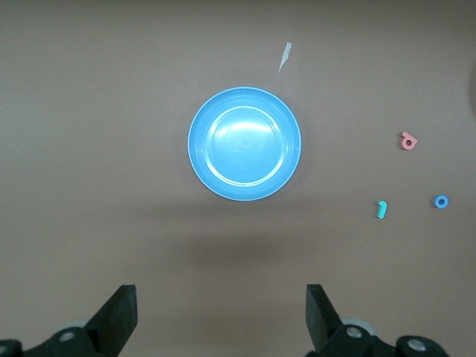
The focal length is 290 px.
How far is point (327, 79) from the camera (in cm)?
51.6
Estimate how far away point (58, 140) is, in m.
0.519
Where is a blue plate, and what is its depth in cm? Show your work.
Location: (243, 134)
Opposite edges: (244, 87), (244, 200)
Size in pixels = 200 - 87 = 113 px
True size ≈ 19.8 cm
Distance = focal length × true size / size in pixels = 290 × 19.8 / 113 = 50.8 cm
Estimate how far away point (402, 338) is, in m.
0.100
